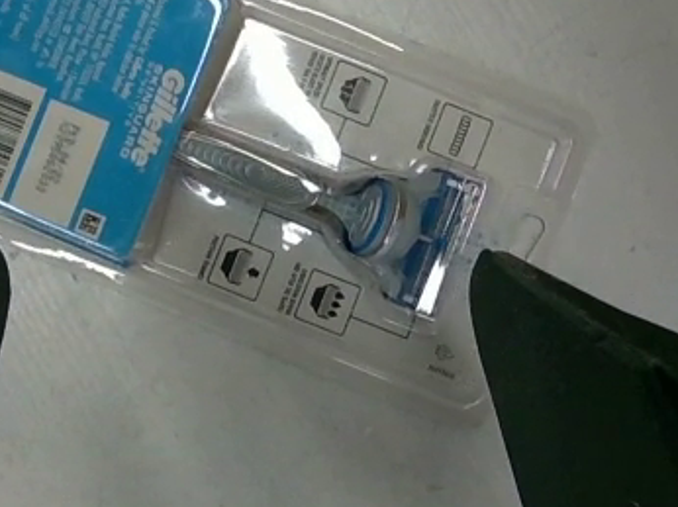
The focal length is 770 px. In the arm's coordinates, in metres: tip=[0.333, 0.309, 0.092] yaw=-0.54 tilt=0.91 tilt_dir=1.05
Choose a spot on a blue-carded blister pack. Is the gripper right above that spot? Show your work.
Blue-carded blister pack: pixel (145, 118)
Where the gripper would land: (234, 229)
Error right in the picture ≈ -0.024 m
Error up in the picture ≈ 0.032 m
Picture right, in the arm's axes = (cos(yaw), sin(yaw)) = (cos(-0.54), sin(-0.54)) = (0.858, -0.514)
Picture up, in the arm's axes = (-sin(yaw), cos(yaw)) = (0.514, 0.858)
Move = error right * picture right + error up * picture up = -0.024 * (0.858, -0.514) + 0.032 * (0.514, 0.858) = (-0.004, 0.040) m
New position = tip + move = (0.333, 0.309) + (-0.004, 0.040) = (0.329, 0.349) m
Distance to move = sqrt((-0.004)^2 + 0.040^2) = 0.040 m
Lined up (within 0.02 m)? 0.040 >= 0.02, so no
